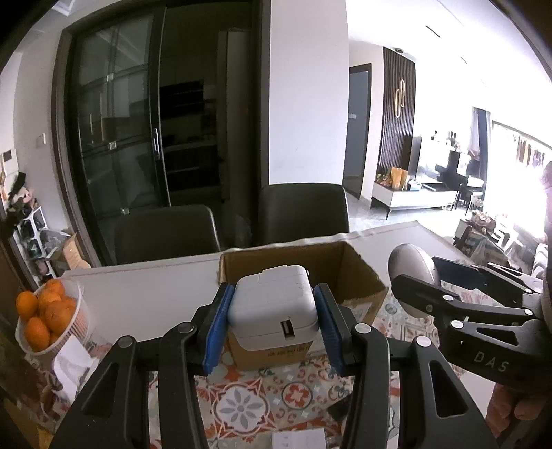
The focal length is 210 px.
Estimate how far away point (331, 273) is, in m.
0.42
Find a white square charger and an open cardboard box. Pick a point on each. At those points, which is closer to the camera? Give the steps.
White square charger: at (274, 311), depth: about 9.3 cm
Open cardboard box: at (355, 273), depth: about 35.9 cm
Compare the depths: 9.3 < 35.9
Answer: white square charger
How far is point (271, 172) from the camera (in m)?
1.40
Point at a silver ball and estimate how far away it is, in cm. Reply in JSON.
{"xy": [409, 264], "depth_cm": 13.5}
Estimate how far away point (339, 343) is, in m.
0.07
